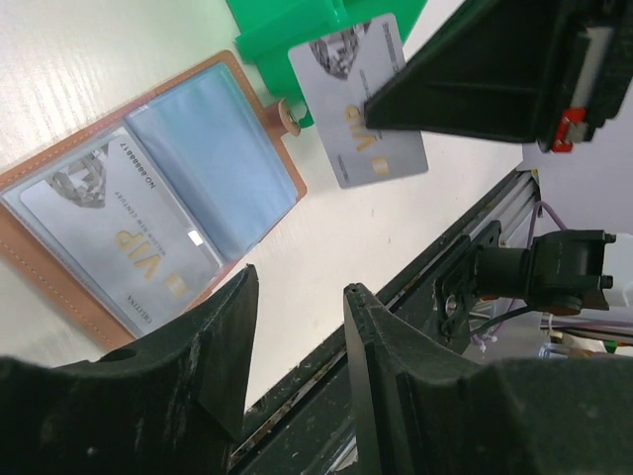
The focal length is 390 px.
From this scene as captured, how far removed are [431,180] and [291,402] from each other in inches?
10.65

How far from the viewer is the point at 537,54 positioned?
158 mm

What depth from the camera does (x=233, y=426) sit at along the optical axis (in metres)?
0.102

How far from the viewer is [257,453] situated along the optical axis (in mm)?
258

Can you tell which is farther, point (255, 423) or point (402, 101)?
point (255, 423)

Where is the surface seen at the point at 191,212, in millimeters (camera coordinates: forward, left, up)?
(207, 68, 16)

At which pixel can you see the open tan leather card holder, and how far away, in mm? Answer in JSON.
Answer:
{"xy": [213, 148], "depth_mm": 213}

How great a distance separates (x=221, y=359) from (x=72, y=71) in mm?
159

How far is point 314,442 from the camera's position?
29.4 centimetres

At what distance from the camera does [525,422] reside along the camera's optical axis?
0.030 m

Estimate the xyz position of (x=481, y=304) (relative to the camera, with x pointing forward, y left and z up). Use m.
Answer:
(0.509, -0.214, -0.082)

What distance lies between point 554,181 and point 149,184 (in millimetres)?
698

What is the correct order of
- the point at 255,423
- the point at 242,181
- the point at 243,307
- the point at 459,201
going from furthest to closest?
the point at 459,201, the point at 255,423, the point at 242,181, the point at 243,307

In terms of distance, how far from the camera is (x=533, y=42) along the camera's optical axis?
15.6 cm

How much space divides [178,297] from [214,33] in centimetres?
15.1

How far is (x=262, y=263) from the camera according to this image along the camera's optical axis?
0.828ft

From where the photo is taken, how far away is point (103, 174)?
0.173m

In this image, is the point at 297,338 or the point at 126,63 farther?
the point at 297,338
